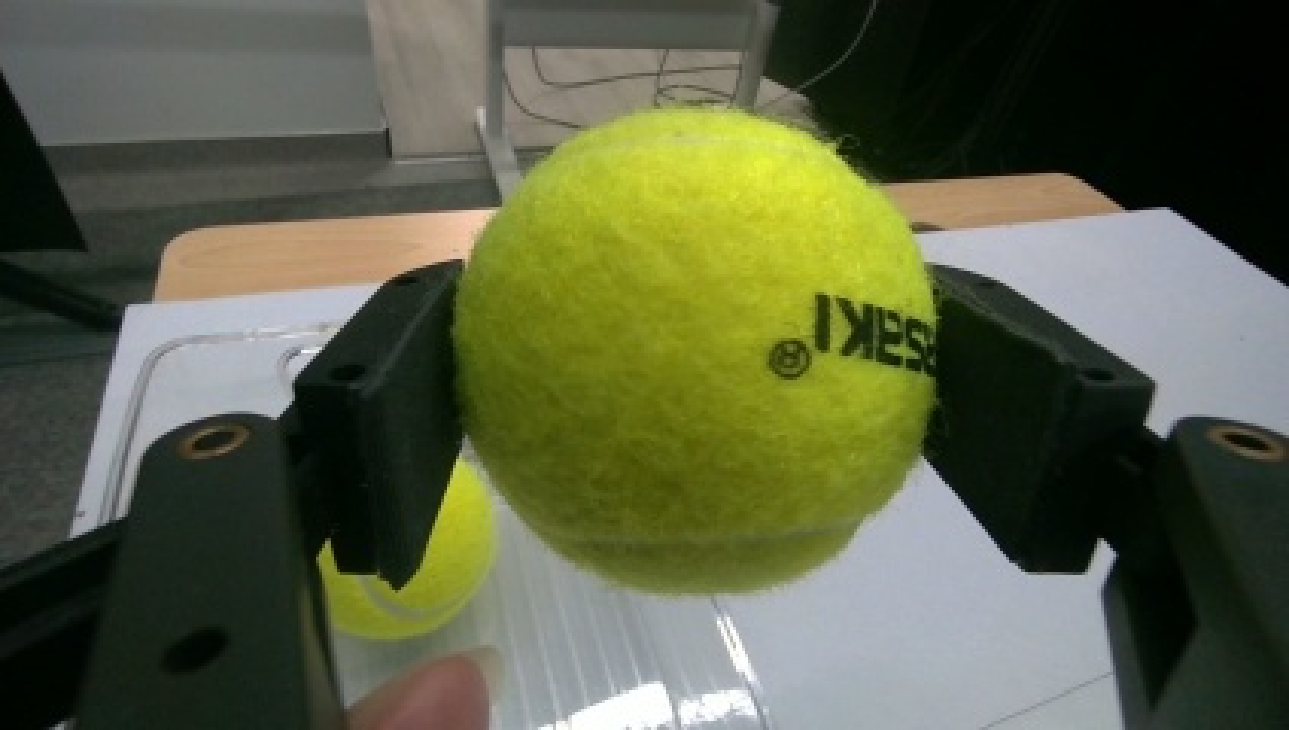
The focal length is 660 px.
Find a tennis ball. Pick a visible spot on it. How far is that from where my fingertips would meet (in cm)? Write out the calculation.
Where the fingertips would meet: pixel (673, 336), depth: about 10.8 cm
Tennis ball: pixel (694, 326), depth: about 7.6 cm
Forward = object depth - fingertip depth = 7.6 - 10.8 = -3.2 cm
Right of the fingertips: about 0.1 cm
Down from the fingertips: about 0.0 cm
Distance = sqrt(forward^2 + right^2 + down^2) = sqrt((-3.2)^2 + 0.1^2 + 0.0^2) = 3.2 cm
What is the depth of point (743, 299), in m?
0.077
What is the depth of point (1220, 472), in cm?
6.5
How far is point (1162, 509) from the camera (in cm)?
6.8
